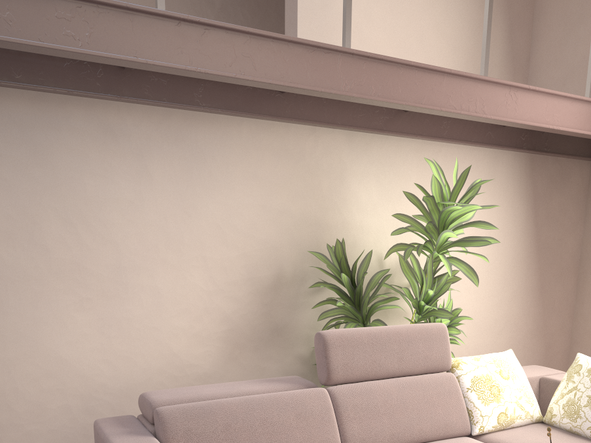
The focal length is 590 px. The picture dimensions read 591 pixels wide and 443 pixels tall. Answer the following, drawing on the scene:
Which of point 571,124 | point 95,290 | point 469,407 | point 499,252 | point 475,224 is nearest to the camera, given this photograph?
point 469,407

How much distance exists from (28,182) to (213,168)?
0.94 metres

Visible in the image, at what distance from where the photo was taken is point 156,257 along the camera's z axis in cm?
331

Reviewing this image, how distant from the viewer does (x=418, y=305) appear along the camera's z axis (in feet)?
10.9

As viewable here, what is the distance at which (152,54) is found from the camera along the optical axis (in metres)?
2.64

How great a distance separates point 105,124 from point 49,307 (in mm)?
955

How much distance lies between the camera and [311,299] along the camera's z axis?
12.3 feet

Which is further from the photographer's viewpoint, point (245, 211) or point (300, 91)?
point (245, 211)

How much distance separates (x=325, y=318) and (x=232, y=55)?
1.54 meters

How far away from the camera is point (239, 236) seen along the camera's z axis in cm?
354

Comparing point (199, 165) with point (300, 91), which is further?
point (199, 165)

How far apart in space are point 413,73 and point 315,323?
4.99 ft

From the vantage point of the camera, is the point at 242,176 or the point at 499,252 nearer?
the point at 242,176

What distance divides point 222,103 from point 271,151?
1.22 feet

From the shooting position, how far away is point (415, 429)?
8.93ft

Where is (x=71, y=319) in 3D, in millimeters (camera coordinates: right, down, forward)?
(-1162, 502, 3097)

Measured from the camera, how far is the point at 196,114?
345 cm

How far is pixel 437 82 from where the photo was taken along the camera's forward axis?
10.9 feet

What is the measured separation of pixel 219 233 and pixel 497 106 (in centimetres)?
169

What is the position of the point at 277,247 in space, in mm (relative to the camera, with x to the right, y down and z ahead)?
(-110, 153, 3647)

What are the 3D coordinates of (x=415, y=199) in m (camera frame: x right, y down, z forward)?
(0.69, -0.12, 3.54)

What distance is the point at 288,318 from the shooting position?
12.0 ft

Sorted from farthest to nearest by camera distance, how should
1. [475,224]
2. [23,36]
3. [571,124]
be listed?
1. [571,124]
2. [475,224]
3. [23,36]
